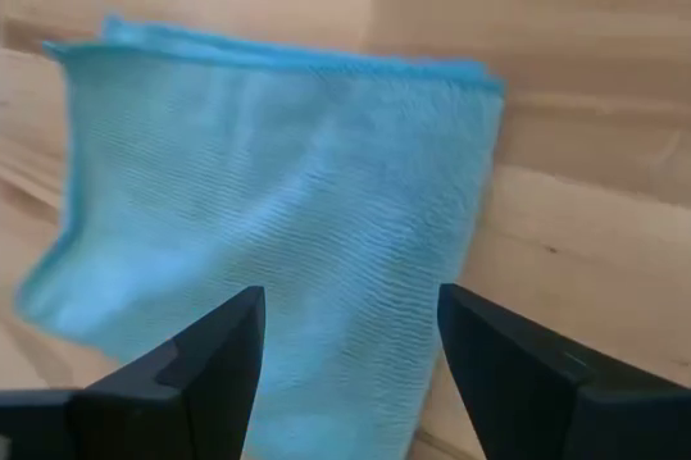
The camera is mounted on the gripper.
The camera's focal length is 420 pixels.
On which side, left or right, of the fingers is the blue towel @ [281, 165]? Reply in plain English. I'd say left.
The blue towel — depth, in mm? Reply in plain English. The camera is 161 mm from the blue towel.
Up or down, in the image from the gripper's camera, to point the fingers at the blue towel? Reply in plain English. Go up to aim at the blue towel.
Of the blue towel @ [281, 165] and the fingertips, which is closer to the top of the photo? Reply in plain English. The blue towel @ [281, 165] is closer to the top edge than the fingertips.
